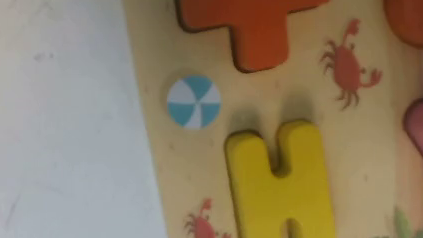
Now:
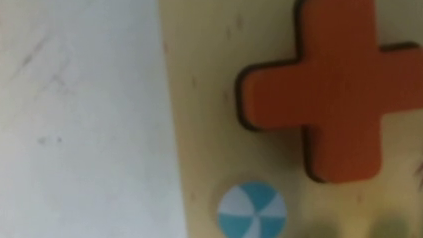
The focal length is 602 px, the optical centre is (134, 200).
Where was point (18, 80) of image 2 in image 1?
[16, 8]
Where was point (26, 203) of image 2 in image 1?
[29, 106]
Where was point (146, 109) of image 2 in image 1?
[116, 25]
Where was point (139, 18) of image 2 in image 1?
out of view
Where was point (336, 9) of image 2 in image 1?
out of view
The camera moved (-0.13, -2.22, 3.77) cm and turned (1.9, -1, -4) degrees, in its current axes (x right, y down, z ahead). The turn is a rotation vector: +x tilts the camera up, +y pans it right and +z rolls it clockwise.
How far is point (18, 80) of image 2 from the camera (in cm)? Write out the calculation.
Match in image 1: (16, 8)
Lens distortion: small
Without the rotation = (16, 8) rotated by (-1.9, 1, 4) degrees = (41, 23)
Parallax in y = 23 - 80 = -57 px
Pixels from centre = 23 - 200 = -177 px
Depth = (focal length · move down - pixels from centre · move ahead) / parallax = (602 · (-2.22) - (-177) · 3.77) / (-57) = (-1336.44 - (-667.29)) / (-57) = -669.15 / (-57) = 11.7 cm
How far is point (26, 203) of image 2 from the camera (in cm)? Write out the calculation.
Match in image 1: (29, 106)
Lens distortion: small
Without the rotation = (29, 106) rotated by (-1.9, 1, 4) degrees = (46, 120)
Parallax in y = 120 - 203 = -83 px
Pixels from centre = 120 - 200 = -80 px
Depth = (focal length · move down - pixels from centre · move ahead) / parallax = (602 · (-2.22) - (-80) · 3.77) / (-83) = (-1336.44 - (-301.6)) / (-83) = -1034.84 / (-83) = 12.5 cm
